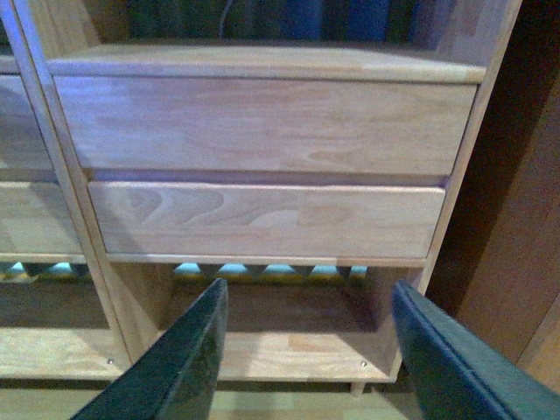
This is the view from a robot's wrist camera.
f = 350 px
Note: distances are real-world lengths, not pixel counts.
- I'm wondering how far the spot at pixel x=65, y=115 is from the spot at pixel x=311, y=208.
- Approximately 0.363 meters
- I'm wondering how far the spot at pixel x=493, y=295 is from the spot at pixel x=366, y=318.
- Approximately 0.359 meters
- I'm wondering how far the spot at pixel x=115, y=76 is from the spot at pixel x=550, y=115.
- Approximately 0.594 meters
- the spot at pixel x=493, y=295 further from lens than the spot at pixel x=115, y=76
Return a boolean.
- True
- Depth estimate for the spot at pixel x=311, y=208, please.
- Approximately 0.536 meters
